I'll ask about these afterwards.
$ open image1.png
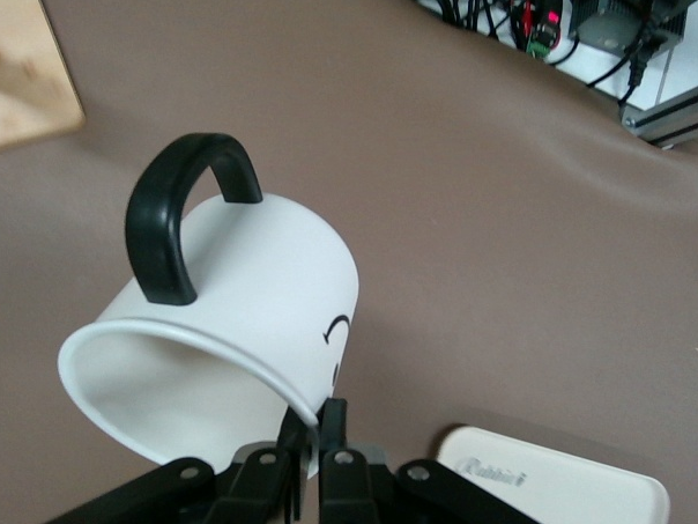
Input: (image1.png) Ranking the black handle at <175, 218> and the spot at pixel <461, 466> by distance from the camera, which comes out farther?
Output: The spot at pixel <461, 466>.
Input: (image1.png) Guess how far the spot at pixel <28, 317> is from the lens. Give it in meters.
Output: 0.418 m.
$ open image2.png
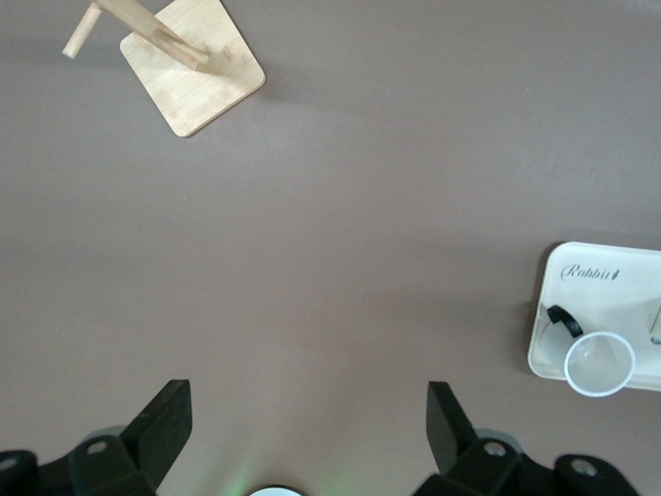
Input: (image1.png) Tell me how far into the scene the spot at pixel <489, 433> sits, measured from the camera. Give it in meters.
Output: 0.501 m.
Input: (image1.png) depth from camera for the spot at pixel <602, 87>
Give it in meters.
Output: 0.575 m.
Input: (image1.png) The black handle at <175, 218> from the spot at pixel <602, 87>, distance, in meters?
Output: 0.625 m.
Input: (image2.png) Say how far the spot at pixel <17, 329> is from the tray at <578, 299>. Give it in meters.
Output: 0.922 m.
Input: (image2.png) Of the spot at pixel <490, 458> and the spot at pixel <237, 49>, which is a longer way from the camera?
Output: The spot at pixel <237, 49>.
